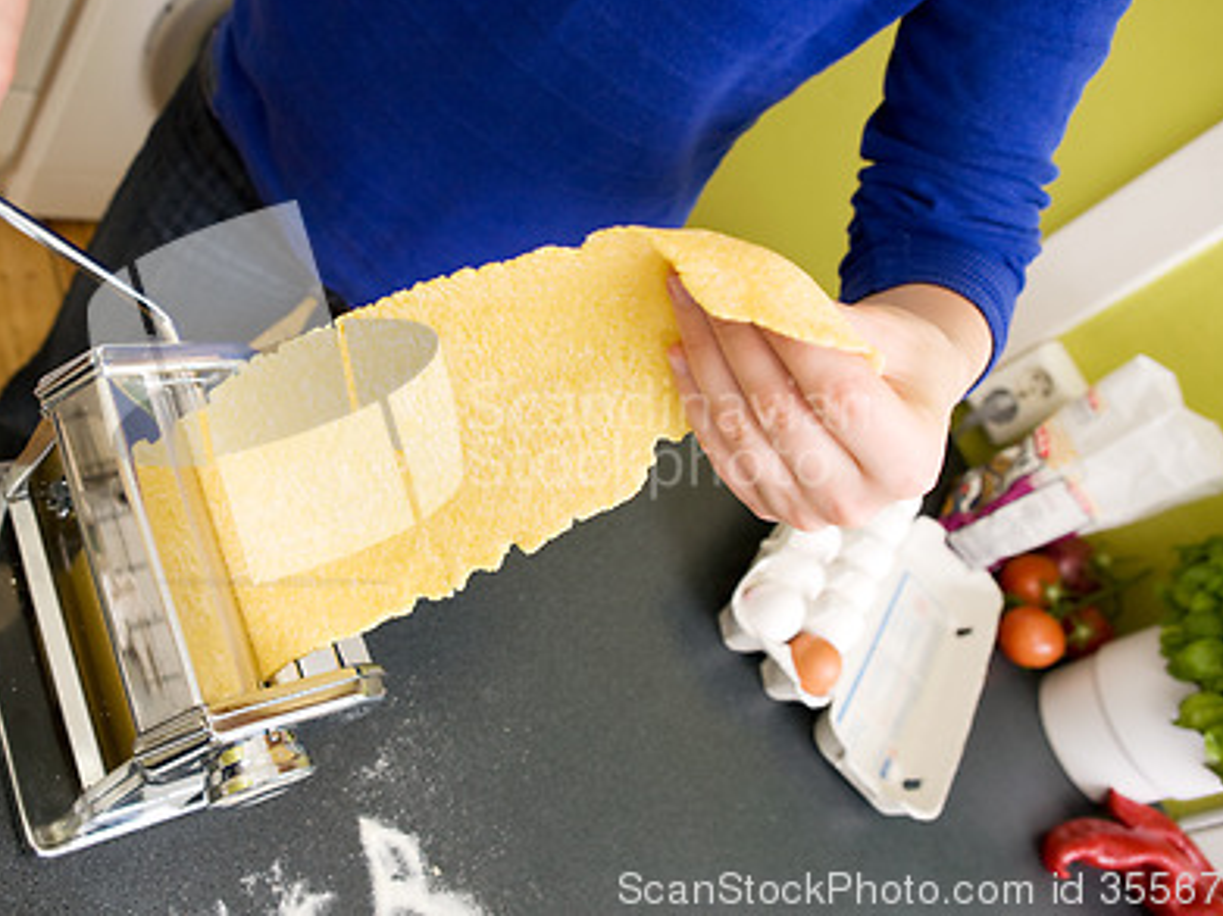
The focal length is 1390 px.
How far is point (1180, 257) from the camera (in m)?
0.948
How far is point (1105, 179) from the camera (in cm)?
100.3
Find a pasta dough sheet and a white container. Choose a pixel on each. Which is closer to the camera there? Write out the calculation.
Pasta dough sheet: at (495, 404), depth ≈ 57.8 cm
White container: at (1124, 726), depth ≈ 88.4 cm
Comparison: 57.8 < 88.4
Closer to the camera: pasta dough sheet
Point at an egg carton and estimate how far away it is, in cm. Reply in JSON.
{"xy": [874, 648], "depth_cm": 85.8}
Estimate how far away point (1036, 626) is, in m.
0.925
